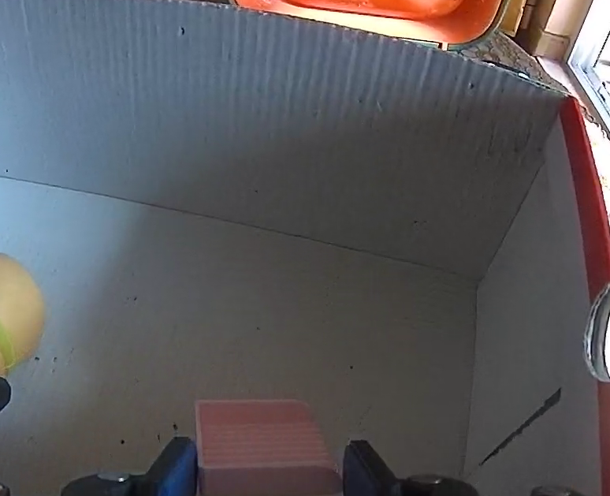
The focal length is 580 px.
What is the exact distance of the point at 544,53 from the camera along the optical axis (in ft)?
4.90

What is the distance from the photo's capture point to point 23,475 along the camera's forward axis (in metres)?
0.18

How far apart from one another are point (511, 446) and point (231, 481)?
0.09m

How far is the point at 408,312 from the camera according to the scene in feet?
0.83

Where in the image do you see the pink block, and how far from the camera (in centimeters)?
(266, 448), 14.2 centimeters

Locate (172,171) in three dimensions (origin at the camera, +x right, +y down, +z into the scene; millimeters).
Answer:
(-58, -35, 256)

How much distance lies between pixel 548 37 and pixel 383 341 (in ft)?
4.93

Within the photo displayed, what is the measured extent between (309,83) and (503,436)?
0.14 meters

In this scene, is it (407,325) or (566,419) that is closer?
(566,419)

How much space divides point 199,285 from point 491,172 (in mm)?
129

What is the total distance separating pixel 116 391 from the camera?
210mm

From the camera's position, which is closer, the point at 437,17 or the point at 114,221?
the point at 114,221

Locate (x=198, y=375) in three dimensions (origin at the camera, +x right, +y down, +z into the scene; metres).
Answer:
(-0.041, 0.049, 0.220)

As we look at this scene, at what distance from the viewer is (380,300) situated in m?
0.25

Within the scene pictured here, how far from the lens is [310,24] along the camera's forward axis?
0.20m

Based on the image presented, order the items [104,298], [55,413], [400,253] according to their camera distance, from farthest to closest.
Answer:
[400,253], [104,298], [55,413]

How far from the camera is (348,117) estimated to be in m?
0.22

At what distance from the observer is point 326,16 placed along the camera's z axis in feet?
1.21
